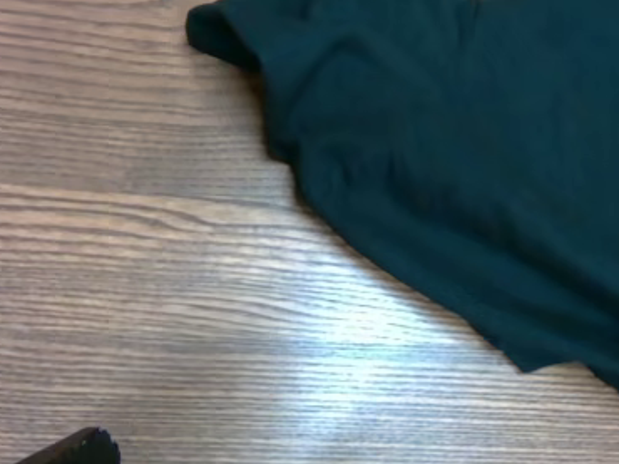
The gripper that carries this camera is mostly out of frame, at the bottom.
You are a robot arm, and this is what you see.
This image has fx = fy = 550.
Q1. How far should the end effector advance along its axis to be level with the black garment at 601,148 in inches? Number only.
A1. 10.4

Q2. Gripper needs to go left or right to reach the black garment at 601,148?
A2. right

